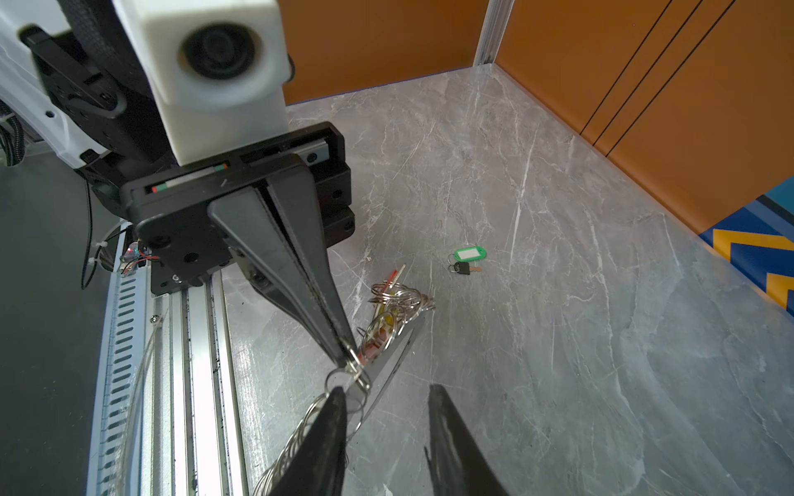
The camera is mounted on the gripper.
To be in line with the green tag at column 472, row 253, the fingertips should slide thirteen centimetres to the right.
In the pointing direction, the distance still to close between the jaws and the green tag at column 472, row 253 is thirty centimetres.
